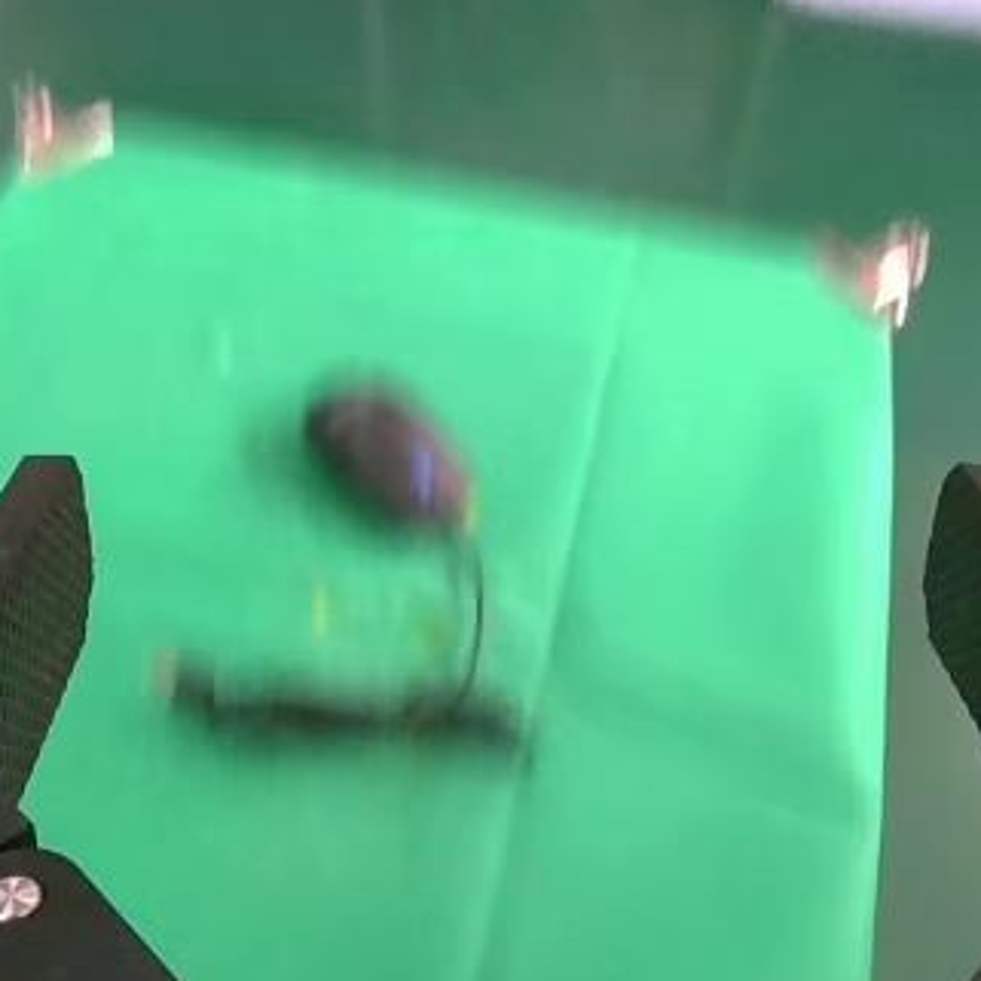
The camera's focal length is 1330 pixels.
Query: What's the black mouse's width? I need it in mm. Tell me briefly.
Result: Approximately 52 mm.
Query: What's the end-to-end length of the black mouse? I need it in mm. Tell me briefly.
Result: Probably 96 mm.
